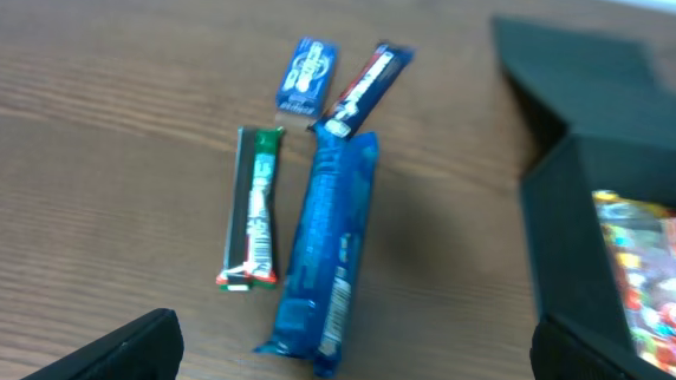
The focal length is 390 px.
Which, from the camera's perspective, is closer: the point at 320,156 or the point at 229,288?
the point at 229,288

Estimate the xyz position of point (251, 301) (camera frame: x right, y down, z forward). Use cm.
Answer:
(-6.0, 7.7, 26.6)

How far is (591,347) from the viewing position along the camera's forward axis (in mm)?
71

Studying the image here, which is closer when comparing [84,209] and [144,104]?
[84,209]

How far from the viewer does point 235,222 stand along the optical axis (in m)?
0.276

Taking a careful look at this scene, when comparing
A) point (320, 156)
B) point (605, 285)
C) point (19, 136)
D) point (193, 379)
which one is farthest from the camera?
point (19, 136)

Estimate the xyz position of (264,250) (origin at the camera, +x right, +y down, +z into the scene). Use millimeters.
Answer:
(-50, 42, 265)

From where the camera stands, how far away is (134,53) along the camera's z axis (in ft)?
1.209

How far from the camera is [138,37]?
380 millimetres

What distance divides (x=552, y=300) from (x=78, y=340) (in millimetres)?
319

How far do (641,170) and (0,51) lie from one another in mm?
560

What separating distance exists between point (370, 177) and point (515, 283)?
0.460ft

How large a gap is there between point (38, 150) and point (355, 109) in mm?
255

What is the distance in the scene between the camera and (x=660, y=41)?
0.473 metres

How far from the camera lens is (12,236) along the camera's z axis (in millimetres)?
273

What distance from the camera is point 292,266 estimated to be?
0.802 feet

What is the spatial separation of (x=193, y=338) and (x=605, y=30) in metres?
0.574

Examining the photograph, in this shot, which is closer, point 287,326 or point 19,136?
point 287,326

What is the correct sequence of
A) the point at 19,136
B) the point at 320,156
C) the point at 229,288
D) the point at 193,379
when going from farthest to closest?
1. the point at 19,136
2. the point at 320,156
3. the point at 229,288
4. the point at 193,379

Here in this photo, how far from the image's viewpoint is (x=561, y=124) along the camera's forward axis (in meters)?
0.380

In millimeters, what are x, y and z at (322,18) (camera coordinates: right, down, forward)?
(-17, -188, 422)

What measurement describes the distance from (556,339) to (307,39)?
34.7cm

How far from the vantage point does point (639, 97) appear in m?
0.378
